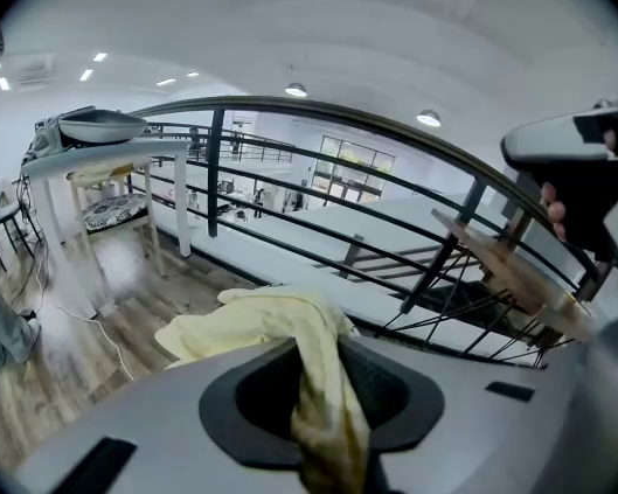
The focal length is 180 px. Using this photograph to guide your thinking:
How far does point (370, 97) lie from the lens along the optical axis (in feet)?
13.866

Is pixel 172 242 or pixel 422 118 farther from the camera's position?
pixel 422 118

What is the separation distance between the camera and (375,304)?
3.219ft

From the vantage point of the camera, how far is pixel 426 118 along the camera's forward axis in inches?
104.67

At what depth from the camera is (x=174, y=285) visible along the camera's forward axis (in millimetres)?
860

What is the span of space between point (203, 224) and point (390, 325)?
1487 millimetres

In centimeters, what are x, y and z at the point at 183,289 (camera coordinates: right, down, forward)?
(-70.6, 23.0, 86.3)

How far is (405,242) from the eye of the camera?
209.3 cm

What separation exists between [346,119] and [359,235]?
5.853ft

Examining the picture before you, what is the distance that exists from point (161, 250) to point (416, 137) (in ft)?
5.329

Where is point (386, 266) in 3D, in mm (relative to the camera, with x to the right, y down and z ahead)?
(1063, 270, 2281)

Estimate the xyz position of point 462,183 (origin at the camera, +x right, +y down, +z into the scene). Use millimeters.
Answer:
(3505, -1507, 3136)

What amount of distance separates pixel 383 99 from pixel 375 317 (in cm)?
609.4

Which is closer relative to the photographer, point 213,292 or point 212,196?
point 213,292

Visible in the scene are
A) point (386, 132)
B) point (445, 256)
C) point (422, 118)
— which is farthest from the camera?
point (422, 118)

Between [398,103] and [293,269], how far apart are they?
5.936 m

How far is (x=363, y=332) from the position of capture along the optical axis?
35.36 inches

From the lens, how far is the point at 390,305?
987mm

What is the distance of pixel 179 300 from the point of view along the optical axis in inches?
31.22

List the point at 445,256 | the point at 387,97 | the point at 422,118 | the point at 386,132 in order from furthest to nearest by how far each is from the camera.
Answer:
the point at 387,97 > the point at 422,118 > the point at 445,256 > the point at 386,132

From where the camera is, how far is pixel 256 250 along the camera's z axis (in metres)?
1.180

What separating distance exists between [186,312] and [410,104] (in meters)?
6.520

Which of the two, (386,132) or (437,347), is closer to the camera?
(386,132)
